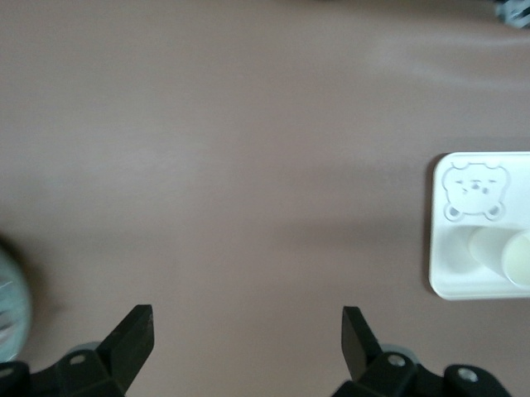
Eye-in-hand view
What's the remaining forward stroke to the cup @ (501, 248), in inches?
9.7 inches

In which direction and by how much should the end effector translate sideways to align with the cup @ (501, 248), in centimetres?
right 31.1 centimetres

